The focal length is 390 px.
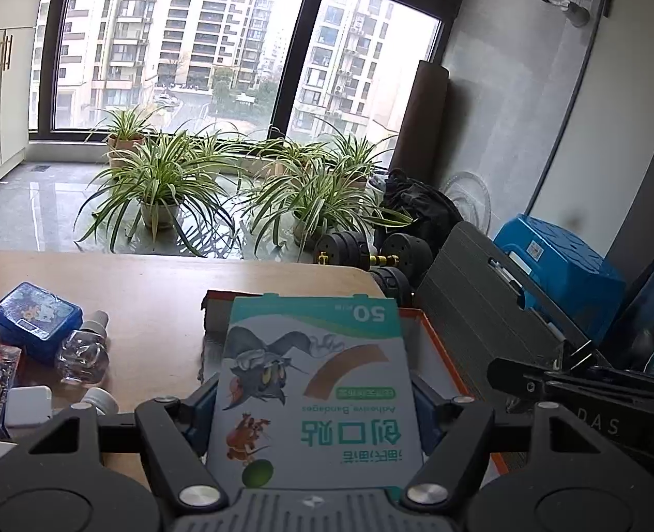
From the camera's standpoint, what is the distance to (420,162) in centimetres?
169.6

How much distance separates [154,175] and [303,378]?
3.723 ft

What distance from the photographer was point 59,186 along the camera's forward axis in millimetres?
1302

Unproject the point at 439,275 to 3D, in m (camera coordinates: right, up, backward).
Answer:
(0.283, -0.022, -0.943)

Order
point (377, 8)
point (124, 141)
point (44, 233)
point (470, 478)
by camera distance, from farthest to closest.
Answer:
1. point (377, 8)
2. point (124, 141)
3. point (44, 233)
4. point (470, 478)

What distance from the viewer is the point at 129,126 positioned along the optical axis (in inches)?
53.52

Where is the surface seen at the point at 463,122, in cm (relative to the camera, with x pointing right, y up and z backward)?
(61.3, 65.0, -158.6)

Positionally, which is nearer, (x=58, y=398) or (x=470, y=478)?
(x=470, y=478)

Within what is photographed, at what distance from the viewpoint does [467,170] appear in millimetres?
1554

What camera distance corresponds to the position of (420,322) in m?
0.399

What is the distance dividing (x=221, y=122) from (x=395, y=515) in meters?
1.911

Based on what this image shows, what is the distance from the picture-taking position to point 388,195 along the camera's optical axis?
1.446m

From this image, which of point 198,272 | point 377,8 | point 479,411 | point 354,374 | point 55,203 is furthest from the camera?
point 377,8

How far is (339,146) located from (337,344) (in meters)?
1.572

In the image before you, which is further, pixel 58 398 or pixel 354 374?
pixel 58 398

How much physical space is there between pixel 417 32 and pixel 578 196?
122.6 centimetres

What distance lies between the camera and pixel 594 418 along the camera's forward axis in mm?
104

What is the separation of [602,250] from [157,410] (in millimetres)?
1176

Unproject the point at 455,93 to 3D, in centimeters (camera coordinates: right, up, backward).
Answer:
(61.2, 82.7, -164.2)

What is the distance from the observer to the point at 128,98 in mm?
1536

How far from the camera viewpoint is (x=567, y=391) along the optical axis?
12.1cm

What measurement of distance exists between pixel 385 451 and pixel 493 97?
1657mm

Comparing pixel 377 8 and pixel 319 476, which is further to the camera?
pixel 377 8
